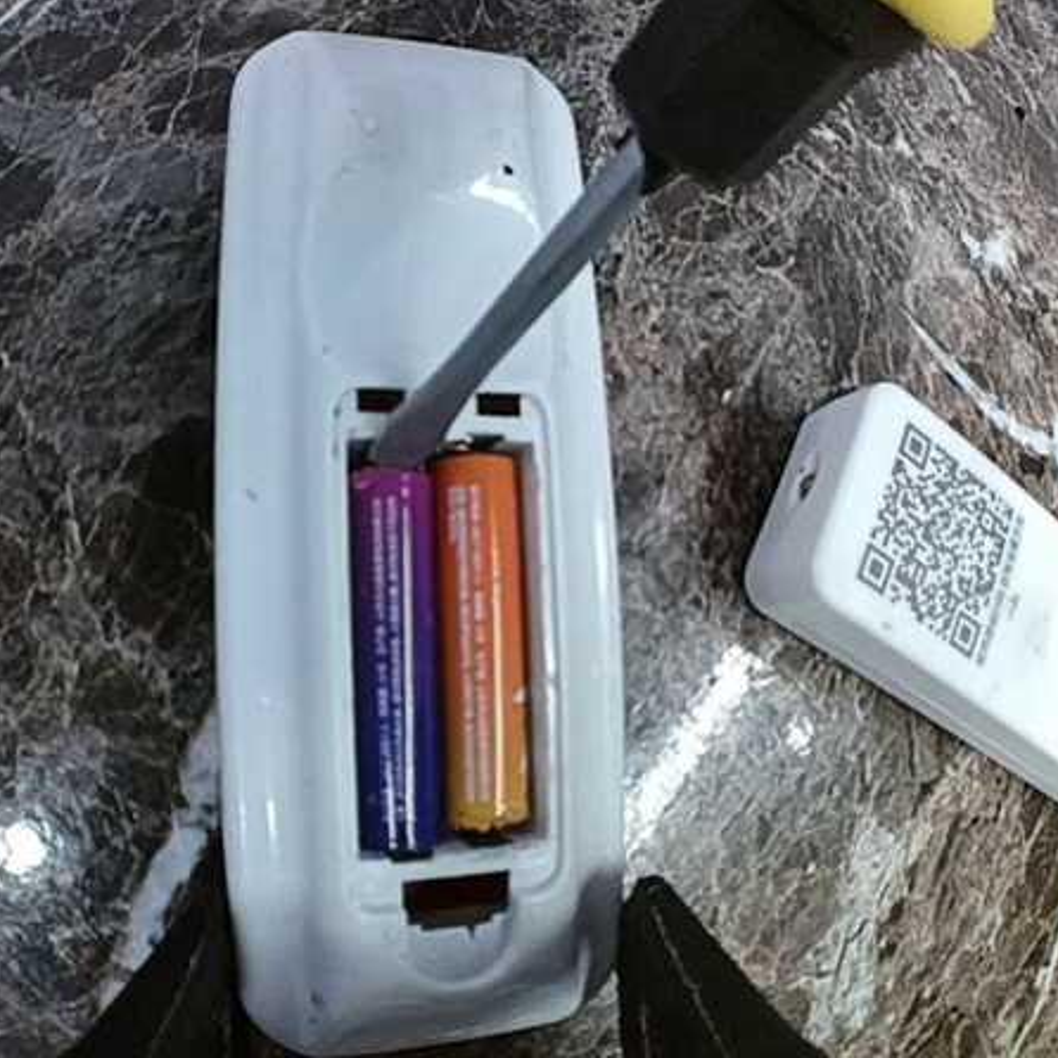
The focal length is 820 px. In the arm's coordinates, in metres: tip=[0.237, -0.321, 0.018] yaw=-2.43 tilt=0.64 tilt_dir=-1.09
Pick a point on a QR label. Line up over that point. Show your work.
QR label: pixel (940, 558)
Going straight down, the gripper lands at: (435, 923)
Error right in the picture: about 0.070 m
Error up in the picture: about 0.044 m
Picture right, in the arm's axes = (cos(yaw), sin(yaw)) = (cos(-2.43), sin(-2.43)) = (-0.757, -0.653)
Picture up, in the arm's axes = (-sin(yaw), cos(yaw)) = (0.653, -0.757)
Move = error right * picture right + error up * picture up = 0.070 * (-0.757, -0.653) + 0.044 * (0.653, -0.757) = (-0.024, -0.079) m
Target = tip + move = (0.237, -0.321) + (-0.024, -0.079) = (0.213, -0.400) m
Length of the move = sqrt((-0.024)^2 + (-0.079)^2) = 0.083 m
Lined up to begin with (within 0.02 m)? 0.083 >= 0.02, so no
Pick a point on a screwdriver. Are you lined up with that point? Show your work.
Screwdriver: pixel (786, 8)
Going straight down, the gripper lands at: (435, 923)
Error right in the picture: about 0.008 m
Error up in the picture: about 0.069 m
Picture right, in the arm's axes = (cos(yaw), sin(yaw)) = (cos(-2.43), sin(-2.43)) = (-0.757, -0.653)
Picture up, in the arm's axes = (-sin(yaw), cos(yaw)) = (0.653, -0.757)
Move = error right * picture right + error up * picture up = 0.008 * (-0.757, -0.653) + 0.069 * (0.653, -0.757) = (0.039, -0.057) m
Target = tip + move = (0.237, -0.321) + (0.039, -0.057) = (0.276, -0.378) m
Length of the move = sqrt(0.039^2 + (-0.057)^2) = 0.069 m
Lined up (within 0.02 m)? 0.069 >= 0.02, so no
